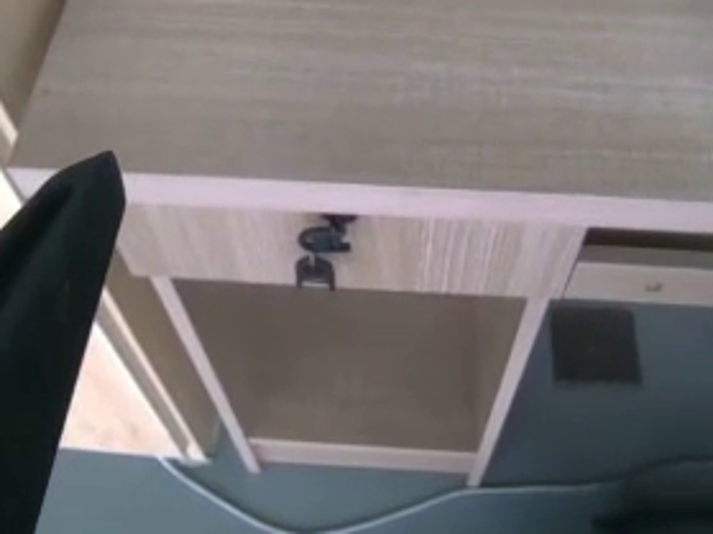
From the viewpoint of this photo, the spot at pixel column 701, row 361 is 47 inches away.
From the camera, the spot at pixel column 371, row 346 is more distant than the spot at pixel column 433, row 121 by 24 inches.
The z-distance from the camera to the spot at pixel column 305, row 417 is 40 inches.
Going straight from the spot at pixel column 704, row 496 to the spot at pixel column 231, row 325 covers 26 inches.
